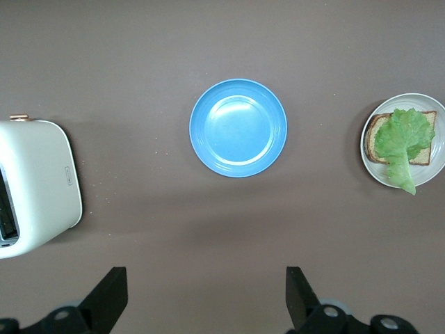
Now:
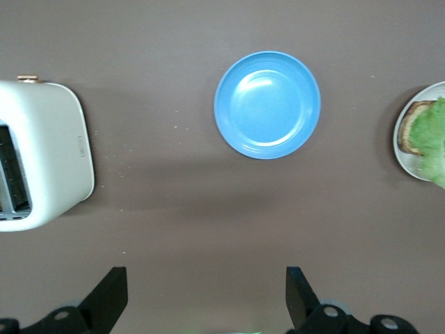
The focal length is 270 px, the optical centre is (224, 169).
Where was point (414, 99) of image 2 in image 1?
[374, 113]
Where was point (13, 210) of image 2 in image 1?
[2, 238]
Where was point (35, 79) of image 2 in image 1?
[25, 118]
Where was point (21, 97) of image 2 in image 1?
[10, 134]
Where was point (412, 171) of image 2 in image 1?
[383, 179]
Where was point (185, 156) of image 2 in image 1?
[167, 179]
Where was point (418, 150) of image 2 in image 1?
[385, 159]
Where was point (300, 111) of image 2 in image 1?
[270, 131]
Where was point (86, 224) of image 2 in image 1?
[76, 250]
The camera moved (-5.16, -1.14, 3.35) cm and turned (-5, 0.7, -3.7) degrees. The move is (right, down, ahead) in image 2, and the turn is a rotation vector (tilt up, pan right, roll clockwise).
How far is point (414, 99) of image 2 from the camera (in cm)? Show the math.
In image 1: (374, 113)
Lens distortion: small
Corrected for the turn = (374, 113) rotated by (5, -0.7, 3.7) degrees = (377, 98)
Shift in x = 377 - 414 = -37 px
Pixels from centre = 377 - 224 = 153 px
Depth = (focal length * move right - pixels from centre * move ahead) / shift = (270 * (-5.16) - 153 * 3.35) / (-37) = (-1393.2 - 512.55) / (-37) = -1905.75 / (-37) = 51.5 cm
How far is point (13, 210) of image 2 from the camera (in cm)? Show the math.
In image 1: (2, 238)
Lens distortion: small
Corrected for the turn = (2, 238) rotated by (5, -0.7, 3.7) degrees = (-3, 200)
Shift in x = -3 - 13 = -16 px
Pixels from centre = -3 - 224 = -227 px
Depth = (focal length * move right - pixels from centre * move ahead) / shift = (270 * (-5.16) - (-227) * 3.35) / (-16) = (-1393.2 - (-760.45)) / (-16) = -632.75 / (-16) = 39.5 cm
